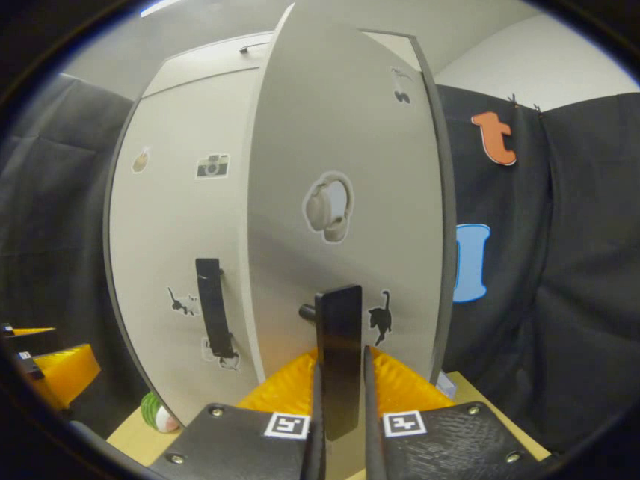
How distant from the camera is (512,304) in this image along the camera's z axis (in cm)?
62.9

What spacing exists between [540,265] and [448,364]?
55.8 cm

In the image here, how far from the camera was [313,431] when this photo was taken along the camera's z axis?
58 millimetres

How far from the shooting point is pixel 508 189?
24.25 inches

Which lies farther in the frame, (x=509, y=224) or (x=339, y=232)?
(x=509, y=224)

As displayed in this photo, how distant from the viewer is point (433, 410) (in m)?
0.061

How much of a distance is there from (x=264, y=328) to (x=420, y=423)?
9.9 centimetres

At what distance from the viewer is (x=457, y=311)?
2.171ft

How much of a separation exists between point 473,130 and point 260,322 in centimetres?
90.5

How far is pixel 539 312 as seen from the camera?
1.929 feet

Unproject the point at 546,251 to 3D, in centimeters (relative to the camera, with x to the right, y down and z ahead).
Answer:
(84.8, 3.6, 60.3)

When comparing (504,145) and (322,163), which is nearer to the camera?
(322,163)

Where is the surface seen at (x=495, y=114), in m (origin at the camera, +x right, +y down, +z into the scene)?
(0.649, -0.567, 0.614)

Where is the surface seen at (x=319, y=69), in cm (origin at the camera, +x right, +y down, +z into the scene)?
(-0.5, -15.4, 14.5)

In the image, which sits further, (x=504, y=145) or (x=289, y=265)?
(x=504, y=145)

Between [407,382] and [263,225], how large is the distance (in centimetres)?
12.0

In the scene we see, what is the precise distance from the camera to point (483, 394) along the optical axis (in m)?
0.669

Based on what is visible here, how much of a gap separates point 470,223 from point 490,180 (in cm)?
19.3

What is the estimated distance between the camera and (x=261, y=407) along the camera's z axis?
0.257 ft

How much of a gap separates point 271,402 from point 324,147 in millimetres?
167

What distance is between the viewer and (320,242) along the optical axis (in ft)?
0.483
